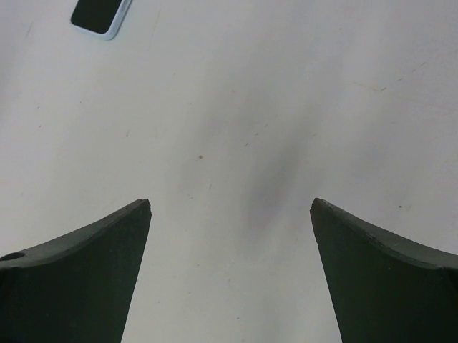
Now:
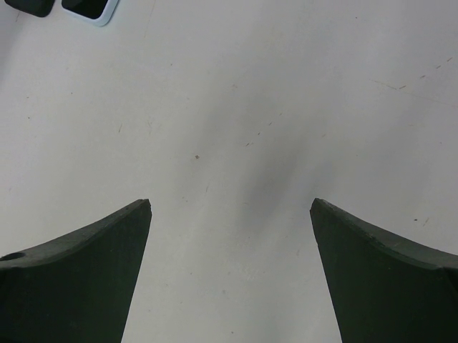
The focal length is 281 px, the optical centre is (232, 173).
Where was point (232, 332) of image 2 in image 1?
[236, 318]
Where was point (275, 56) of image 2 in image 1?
[268, 64]
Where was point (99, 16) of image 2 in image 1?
[106, 31]
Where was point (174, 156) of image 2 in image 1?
[179, 157]
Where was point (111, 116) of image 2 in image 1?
[119, 122]
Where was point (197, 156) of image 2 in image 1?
[200, 157]
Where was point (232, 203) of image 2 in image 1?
[234, 198]
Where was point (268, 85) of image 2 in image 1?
[263, 90]
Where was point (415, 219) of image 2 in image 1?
[399, 207]
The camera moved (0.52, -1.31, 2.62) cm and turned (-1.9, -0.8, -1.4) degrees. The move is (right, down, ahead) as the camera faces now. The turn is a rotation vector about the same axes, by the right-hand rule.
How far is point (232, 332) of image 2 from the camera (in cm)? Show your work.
In image 1: (236, 318)
Lens distortion: small
With the camera's turn undone = (236, 318) rotated by (1.9, 0.8, 1.4) degrees = (236, 307)
Shift in y = 307 - 332 = -25 px
Pixels from centre = 307 - 173 = 134 px
Depth = (focal length · move down - pixels from centre · move ahead) / shift = (281 · (-1.31) - 134 · 2.62) / (-25) = (-368.11 - 351.08) / (-25) = -719.19 / (-25) = 28.8 cm
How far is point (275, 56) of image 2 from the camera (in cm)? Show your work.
In image 1: (268, 64)
Lens distortion: small
With the camera's turn undone = (268, 64) rotated by (1.9, 0.8, 1.4) degrees = (275, 54)
Shift in y = 54 - 56 = -2 px, too small to triangulate
Estimated depth ≈ 29.4 cm
